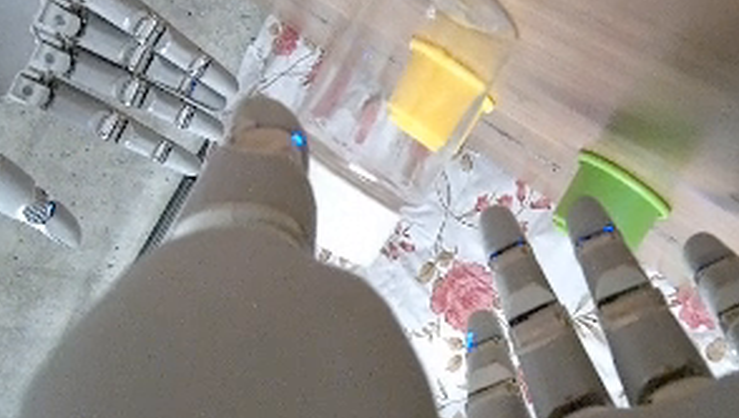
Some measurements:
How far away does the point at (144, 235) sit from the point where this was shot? About 100.5 centimetres.
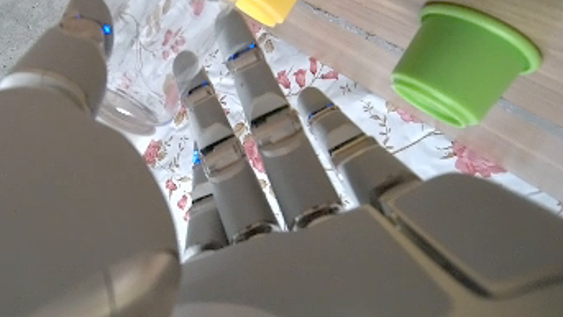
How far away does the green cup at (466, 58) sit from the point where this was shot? About 16.7 centimetres.
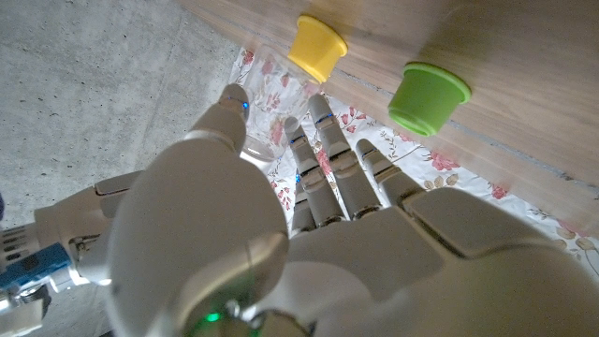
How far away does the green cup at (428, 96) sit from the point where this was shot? About 14.1 centimetres.
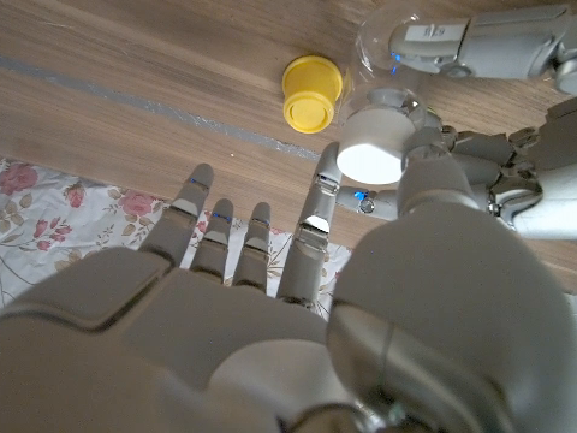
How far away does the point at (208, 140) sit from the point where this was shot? About 34.1 centimetres.
